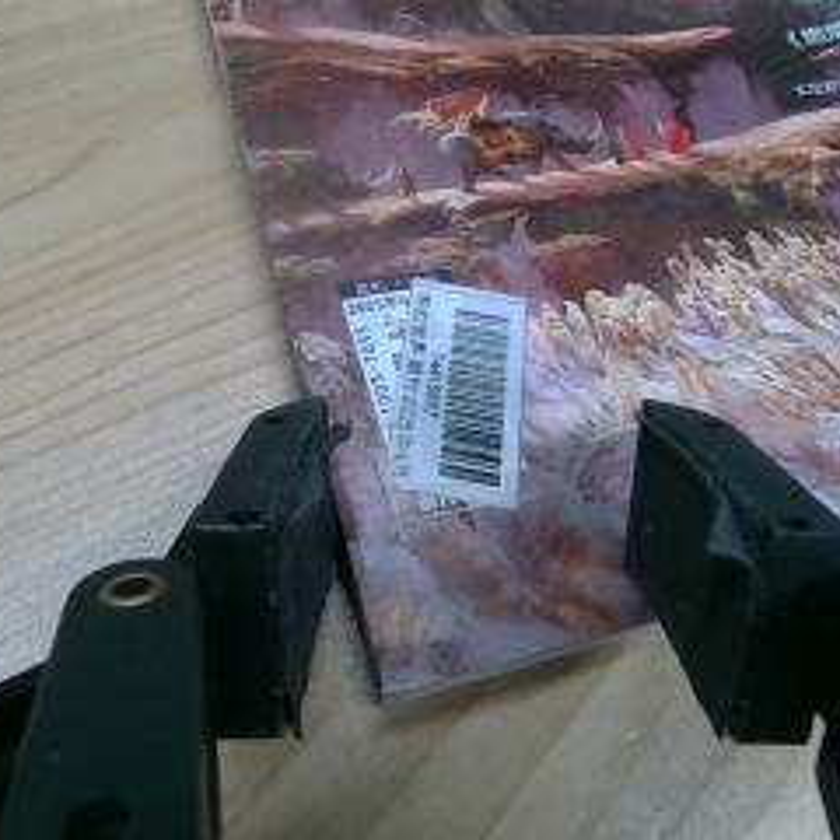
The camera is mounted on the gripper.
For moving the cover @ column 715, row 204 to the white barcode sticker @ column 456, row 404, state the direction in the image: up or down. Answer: Down.
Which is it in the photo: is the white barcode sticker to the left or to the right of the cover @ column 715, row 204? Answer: Left.
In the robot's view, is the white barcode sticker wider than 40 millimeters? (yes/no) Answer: No.
